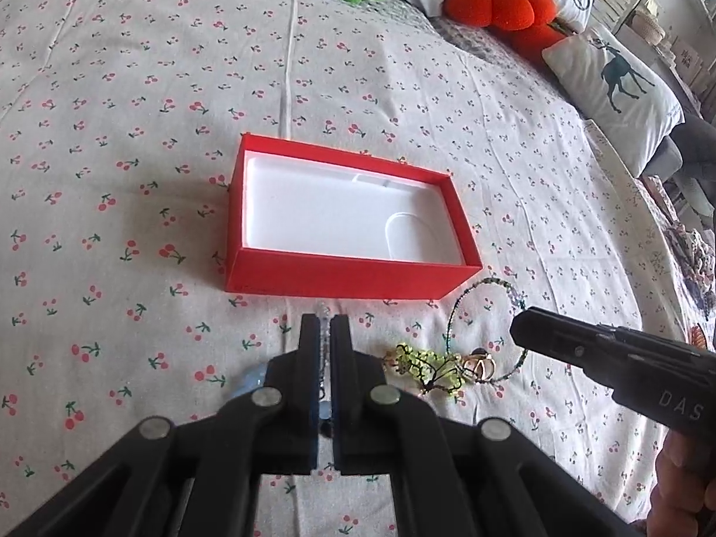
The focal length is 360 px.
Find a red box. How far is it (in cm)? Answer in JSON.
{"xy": [310, 212], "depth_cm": 24.8}
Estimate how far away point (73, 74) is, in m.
0.279
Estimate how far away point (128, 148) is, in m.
0.262
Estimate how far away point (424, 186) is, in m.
0.297
